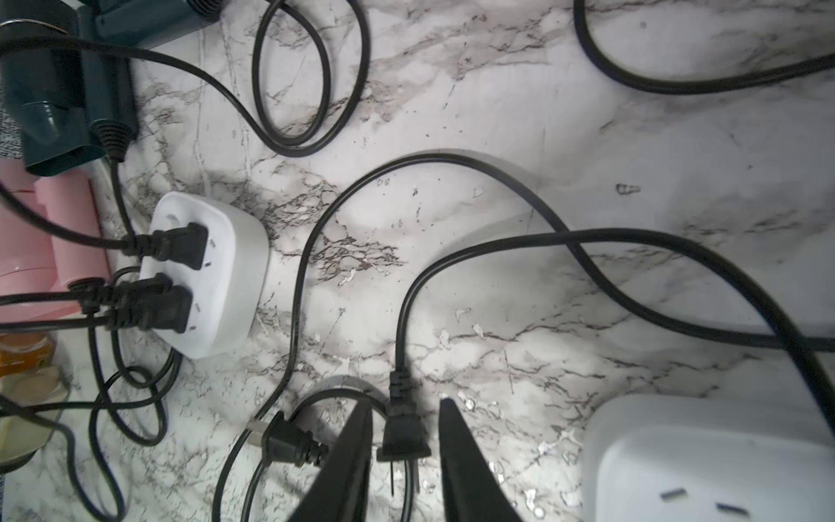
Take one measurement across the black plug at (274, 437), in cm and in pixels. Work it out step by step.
Actual size ~ 4.9 cm
Edge pixels: (252, 421), (312, 464)
Apparent size = sqrt((312 - 252)**2 + (464 - 421)**2) = 74 px
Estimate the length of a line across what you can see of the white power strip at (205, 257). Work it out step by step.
Actual size ~ 10.1 cm
Edge pixels: (183, 353), (218, 202)
Apparent size = sqrt((218 - 183)**2 + (353 - 202)**2) = 155 px
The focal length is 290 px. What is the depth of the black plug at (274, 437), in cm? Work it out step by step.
Depth = focal length * actual size / apparent size = 290 * 4.9 / 74 = 19.2 cm
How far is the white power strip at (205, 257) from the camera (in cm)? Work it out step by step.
Depth = focal length * actual size / apparent size = 290 * 10.1 / 155 = 18.9 cm
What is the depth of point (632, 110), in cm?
13.0
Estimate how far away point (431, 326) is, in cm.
16.4
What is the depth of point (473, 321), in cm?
15.5
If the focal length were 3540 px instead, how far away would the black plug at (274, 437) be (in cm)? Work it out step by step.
Depth = focal length * actual size / apparent size = 3540 * 4.9 / 74 = 234.4 cm
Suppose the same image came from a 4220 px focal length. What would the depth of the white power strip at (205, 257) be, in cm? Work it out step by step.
Depth = focal length * actual size / apparent size = 4220 * 10.1 / 155 = 275.0 cm
